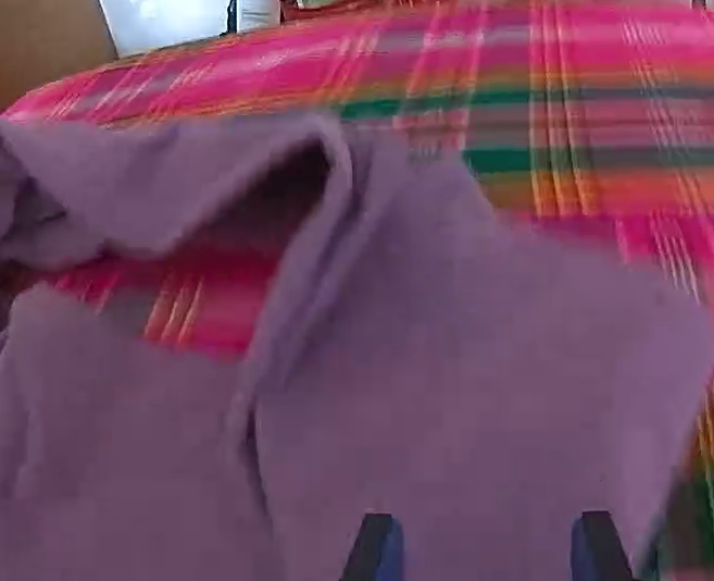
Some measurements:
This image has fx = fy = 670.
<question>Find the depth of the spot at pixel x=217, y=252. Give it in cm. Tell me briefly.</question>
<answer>Somewhere near 31.2cm.</answer>
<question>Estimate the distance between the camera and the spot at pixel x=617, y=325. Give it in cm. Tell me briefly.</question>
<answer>Looks like 18.4cm.</answer>
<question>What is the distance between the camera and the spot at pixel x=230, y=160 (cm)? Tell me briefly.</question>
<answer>It's about 25.7cm away.</answer>
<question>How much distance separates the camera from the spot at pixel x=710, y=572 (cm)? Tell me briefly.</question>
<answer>The spot at pixel x=710, y=572 sits about 14.9cm away.</answer>
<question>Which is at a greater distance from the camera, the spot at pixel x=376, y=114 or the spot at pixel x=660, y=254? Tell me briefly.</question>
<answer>The spot at pixel x=376, y=114 is deeper.</answer>
